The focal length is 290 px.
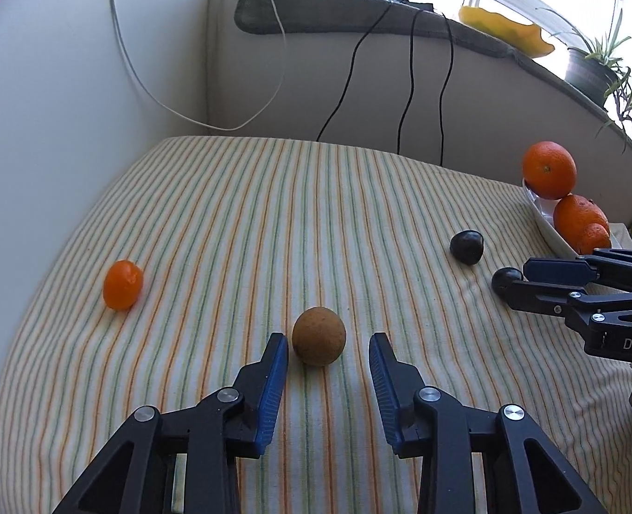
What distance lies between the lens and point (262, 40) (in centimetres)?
32.0

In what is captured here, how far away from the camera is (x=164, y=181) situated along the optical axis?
0.217m

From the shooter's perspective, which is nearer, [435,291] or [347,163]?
[435,291]

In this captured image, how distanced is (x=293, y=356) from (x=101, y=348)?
0.342ft

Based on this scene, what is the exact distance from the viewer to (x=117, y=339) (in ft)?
0.389

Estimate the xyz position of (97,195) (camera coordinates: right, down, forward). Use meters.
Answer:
(-0.195, -0.056, 0.194)

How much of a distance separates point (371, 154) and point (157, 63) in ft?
0.873

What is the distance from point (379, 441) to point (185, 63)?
1.438ft

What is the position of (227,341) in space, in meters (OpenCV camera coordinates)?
(-0.043, 0.040, 0.129)

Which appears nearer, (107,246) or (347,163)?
(107,246)

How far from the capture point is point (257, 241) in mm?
178

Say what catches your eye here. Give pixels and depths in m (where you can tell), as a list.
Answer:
- round brown fruit [319, 336]: 0.117 m
- striped cloth [241, 219]: 0.191 m
- small orange citrus [122, 284]: 0.126 m
- potted plant [598, 65]

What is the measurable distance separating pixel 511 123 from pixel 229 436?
0.559 meters

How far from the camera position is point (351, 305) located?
6.02 inches

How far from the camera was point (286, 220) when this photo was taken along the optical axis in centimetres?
19.5

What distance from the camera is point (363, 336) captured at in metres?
0.140

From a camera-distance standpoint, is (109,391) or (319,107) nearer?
(109,391)

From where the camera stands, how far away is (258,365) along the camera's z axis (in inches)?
3.83
